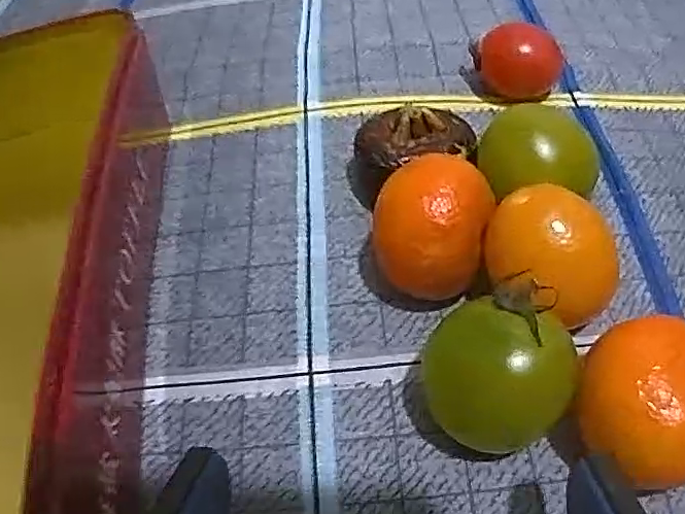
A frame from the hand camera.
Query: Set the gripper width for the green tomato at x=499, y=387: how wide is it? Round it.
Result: 3 cm
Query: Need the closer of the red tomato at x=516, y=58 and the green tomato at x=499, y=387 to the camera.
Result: the green tomato
